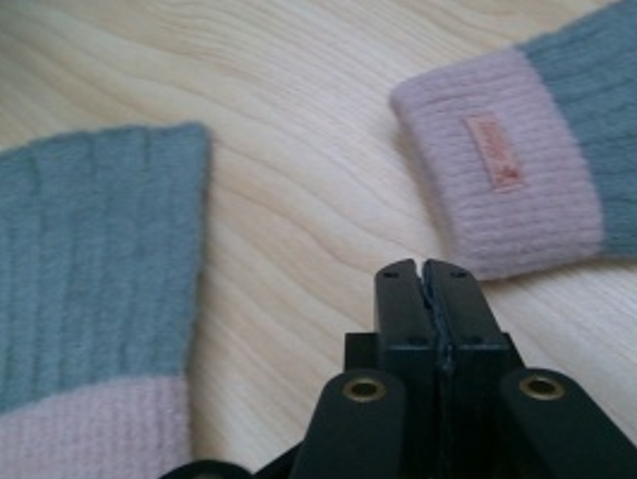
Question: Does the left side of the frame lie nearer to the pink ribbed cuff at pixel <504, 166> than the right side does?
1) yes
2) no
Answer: 2

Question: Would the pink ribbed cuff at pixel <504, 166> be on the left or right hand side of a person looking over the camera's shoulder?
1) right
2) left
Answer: 1

